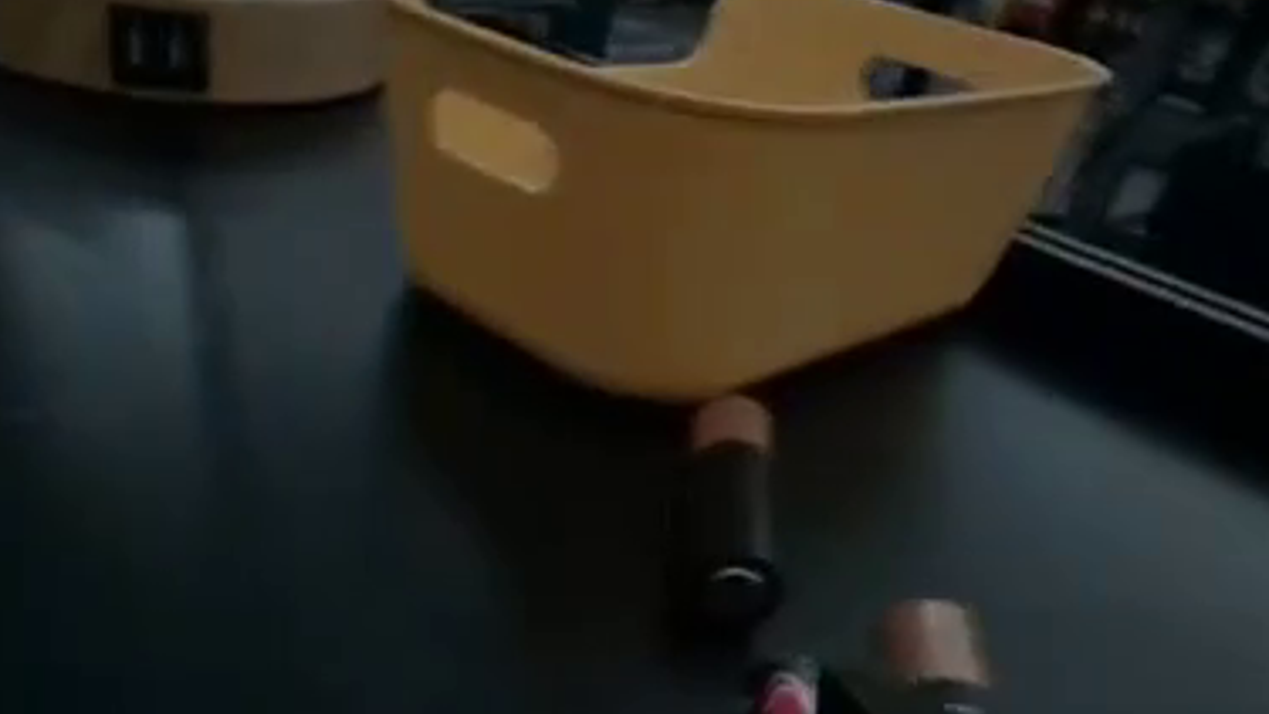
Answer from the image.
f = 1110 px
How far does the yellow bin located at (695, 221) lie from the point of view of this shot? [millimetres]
About 178 mm from the camera.
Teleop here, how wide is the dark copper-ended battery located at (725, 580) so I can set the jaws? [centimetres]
Approximately 1.4 cm.
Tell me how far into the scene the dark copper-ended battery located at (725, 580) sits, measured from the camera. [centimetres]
Its depth is about 15.6 cm.
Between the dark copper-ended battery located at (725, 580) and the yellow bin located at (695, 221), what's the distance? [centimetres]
That's roughly 6.1 cm.
